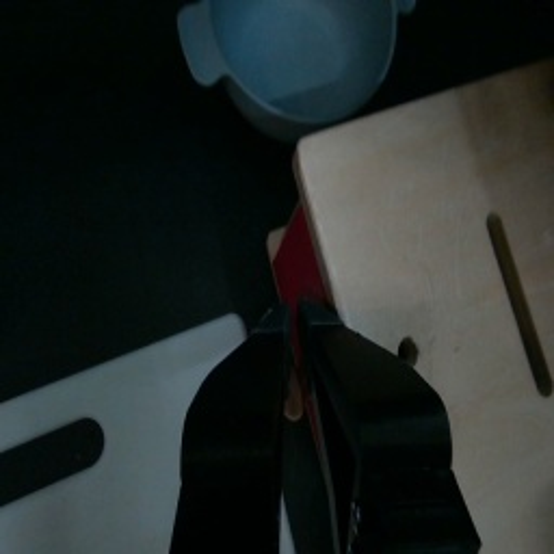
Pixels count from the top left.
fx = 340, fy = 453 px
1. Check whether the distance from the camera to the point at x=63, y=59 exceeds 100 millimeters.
Yes
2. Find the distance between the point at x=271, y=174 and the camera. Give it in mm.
237 millimeters
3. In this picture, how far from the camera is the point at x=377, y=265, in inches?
4.7 inches
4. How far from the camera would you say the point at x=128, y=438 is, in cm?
19.4 centimeters
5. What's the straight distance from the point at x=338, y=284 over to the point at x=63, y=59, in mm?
228 millimeters
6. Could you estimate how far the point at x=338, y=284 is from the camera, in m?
0.115 meters
